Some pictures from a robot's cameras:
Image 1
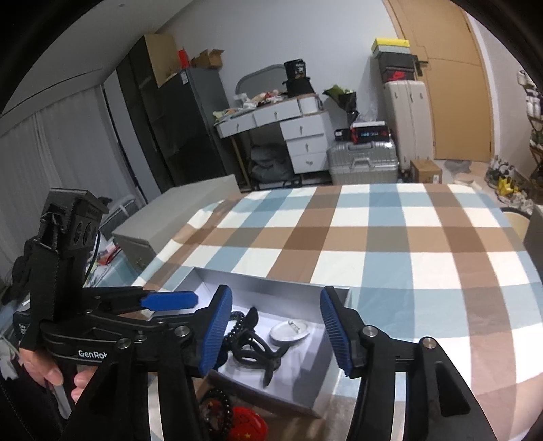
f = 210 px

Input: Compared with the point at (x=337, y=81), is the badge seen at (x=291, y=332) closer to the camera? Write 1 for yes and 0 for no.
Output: 1
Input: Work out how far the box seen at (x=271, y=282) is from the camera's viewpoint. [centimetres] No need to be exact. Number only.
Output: 19
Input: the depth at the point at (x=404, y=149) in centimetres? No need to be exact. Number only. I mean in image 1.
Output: 119
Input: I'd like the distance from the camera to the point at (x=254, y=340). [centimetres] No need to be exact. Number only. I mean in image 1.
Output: 16
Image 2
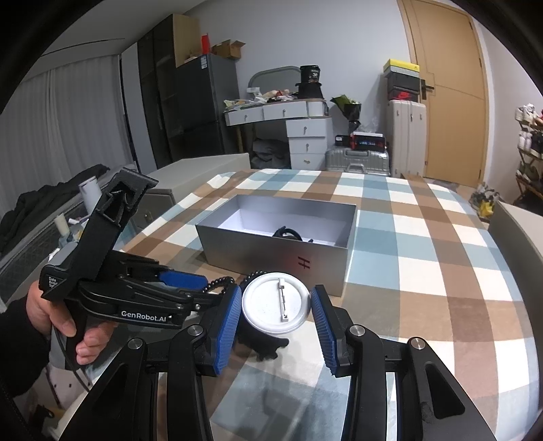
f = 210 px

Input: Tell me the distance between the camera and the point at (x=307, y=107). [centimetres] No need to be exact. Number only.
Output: 145
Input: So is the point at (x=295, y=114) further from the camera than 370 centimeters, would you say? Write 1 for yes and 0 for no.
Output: 0
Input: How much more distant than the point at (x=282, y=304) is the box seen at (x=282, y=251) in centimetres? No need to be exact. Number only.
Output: 9
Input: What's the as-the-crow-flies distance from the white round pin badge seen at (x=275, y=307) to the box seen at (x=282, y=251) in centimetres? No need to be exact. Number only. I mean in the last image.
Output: 9
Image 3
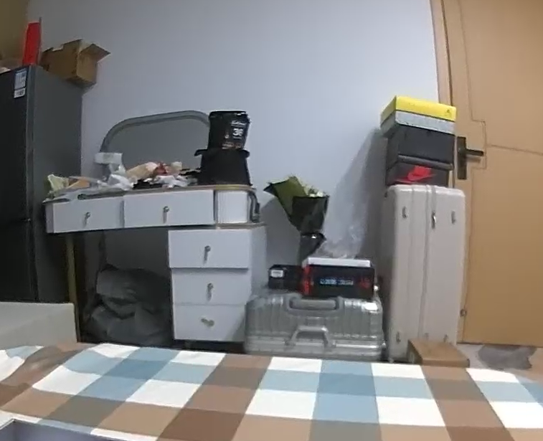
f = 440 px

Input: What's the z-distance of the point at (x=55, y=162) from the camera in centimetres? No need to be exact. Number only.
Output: 205
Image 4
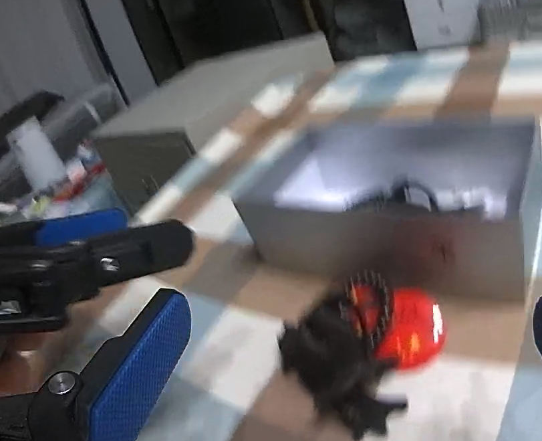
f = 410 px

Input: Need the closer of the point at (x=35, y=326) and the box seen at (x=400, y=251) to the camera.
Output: point at (x=35, y=326)
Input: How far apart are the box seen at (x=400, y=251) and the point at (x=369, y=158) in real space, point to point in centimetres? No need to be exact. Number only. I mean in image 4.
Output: 11
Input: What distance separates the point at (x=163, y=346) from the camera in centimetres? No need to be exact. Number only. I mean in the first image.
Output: 6
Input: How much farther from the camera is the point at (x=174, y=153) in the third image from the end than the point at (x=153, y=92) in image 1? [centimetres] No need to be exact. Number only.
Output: 60
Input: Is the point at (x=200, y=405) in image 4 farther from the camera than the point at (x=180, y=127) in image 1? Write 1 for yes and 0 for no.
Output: 0
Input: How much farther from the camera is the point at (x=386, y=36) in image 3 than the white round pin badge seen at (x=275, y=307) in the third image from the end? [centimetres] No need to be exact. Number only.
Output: 196
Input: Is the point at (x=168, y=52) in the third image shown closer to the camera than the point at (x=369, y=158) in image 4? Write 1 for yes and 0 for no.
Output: 0
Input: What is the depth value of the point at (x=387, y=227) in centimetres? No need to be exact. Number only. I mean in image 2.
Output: 31
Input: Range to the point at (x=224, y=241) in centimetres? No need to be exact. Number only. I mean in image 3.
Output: 174
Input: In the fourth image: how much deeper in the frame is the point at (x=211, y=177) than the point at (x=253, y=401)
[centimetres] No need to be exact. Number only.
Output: 27
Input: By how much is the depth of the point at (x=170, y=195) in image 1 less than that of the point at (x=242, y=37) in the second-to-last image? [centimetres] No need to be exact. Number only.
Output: 147
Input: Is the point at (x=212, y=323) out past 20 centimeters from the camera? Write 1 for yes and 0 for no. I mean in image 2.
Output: 0
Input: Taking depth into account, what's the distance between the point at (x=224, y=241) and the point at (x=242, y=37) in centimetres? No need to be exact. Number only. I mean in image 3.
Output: 114
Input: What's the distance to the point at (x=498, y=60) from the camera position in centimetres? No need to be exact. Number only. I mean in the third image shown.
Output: 201
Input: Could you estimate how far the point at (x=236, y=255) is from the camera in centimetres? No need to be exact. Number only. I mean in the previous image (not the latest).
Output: 174
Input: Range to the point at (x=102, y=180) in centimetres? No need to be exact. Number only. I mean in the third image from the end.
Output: 127
